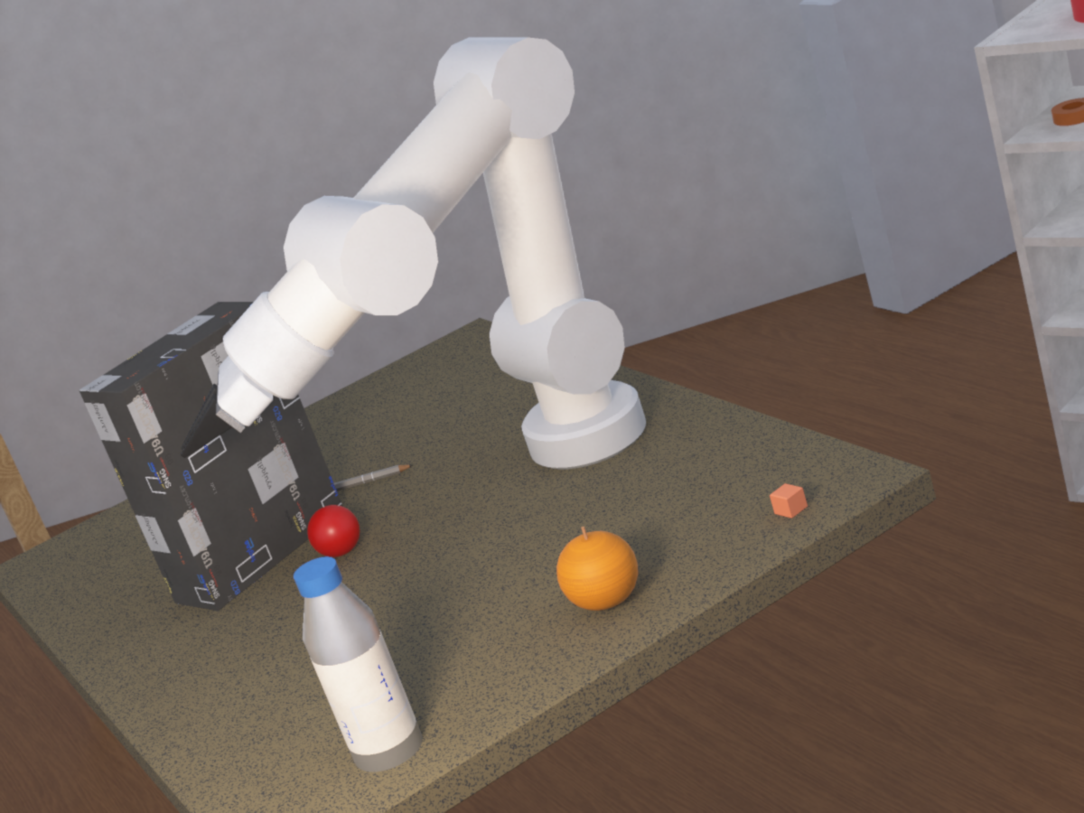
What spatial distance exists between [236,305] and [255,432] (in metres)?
0.113

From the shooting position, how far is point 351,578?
150.9cm

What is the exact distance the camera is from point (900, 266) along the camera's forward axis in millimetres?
3687

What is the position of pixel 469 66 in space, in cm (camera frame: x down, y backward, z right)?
(-28.1, -147.0, -6.0)

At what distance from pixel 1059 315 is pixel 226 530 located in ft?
5.428

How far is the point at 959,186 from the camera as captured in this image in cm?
372.6

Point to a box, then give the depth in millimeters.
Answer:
[220, 487], 1527 millimeters

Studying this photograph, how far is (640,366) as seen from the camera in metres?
3.909

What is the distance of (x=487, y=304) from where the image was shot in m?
3.970

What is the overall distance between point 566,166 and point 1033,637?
65.84 inches

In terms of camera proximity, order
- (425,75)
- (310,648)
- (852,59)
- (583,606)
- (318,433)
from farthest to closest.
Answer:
(425,75) → (852,59) → (318,433) → (583,606) → (310,648)

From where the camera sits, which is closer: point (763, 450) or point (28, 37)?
point (763, 450)

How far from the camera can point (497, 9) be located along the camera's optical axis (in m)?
3.718

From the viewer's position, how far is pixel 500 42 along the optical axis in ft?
4.808

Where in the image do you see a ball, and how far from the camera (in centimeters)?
[333,530], 152.8 centimeters

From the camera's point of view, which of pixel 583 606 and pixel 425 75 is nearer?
pixel 583 606

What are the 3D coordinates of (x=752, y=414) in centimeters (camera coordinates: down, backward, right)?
(0.7, -156.0, 18.5)

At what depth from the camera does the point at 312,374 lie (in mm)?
1355

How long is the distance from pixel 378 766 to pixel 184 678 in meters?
0.274
